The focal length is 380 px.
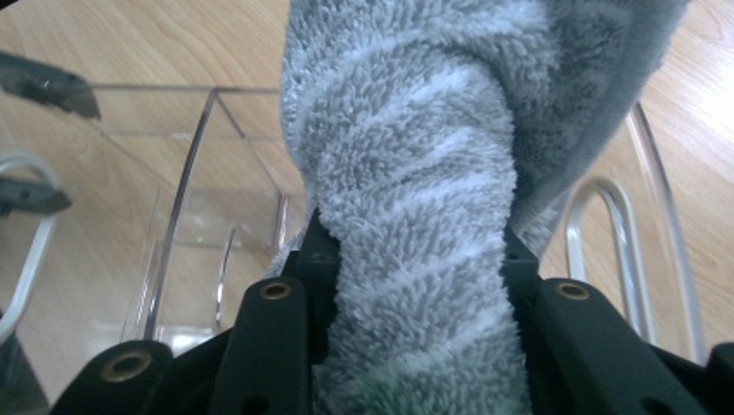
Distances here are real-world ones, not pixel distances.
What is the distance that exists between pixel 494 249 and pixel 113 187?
301mm

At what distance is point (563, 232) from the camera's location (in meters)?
0.261

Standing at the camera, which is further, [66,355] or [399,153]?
[66,355]

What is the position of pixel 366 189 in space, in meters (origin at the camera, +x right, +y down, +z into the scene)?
(0.000, -0.004, 0.078)

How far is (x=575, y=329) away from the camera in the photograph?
0.060 metres

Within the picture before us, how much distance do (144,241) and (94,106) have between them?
11.9 cm

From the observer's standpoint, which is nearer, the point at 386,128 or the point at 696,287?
the point at 386,128

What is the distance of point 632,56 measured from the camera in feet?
0.242

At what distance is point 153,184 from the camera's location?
282mm

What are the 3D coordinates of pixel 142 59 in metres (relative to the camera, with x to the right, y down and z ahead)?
(-0.191, -0.126, 0.319)

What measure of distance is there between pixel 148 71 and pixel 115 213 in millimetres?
125

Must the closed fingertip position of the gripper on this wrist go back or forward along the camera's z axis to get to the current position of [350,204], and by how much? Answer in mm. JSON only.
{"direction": "back", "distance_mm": 33}

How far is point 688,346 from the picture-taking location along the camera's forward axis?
0.235 metres

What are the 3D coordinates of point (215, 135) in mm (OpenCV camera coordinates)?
(-118, -56, 293)

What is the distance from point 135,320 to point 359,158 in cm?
24.6

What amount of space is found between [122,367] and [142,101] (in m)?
0.310

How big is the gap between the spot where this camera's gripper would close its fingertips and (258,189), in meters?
0.189

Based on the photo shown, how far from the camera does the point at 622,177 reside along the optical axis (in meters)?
0.272

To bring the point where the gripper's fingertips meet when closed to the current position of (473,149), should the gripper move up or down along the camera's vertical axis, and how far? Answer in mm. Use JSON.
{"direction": "up", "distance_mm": 18}

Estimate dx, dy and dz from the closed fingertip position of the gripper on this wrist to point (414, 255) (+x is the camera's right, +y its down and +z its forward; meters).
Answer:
(0.000, 0.003, -0.041)

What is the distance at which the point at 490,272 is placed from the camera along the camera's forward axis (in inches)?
2.83

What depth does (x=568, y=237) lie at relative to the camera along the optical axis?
10.21 inches

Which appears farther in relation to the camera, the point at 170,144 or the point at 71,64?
the point at 71,64

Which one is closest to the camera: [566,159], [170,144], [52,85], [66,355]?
[566,159]

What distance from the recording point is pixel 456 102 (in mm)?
77

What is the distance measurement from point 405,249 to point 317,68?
1.72 inches

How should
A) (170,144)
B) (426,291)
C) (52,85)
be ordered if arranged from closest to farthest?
(426,291) < (52,85) < (170,144)
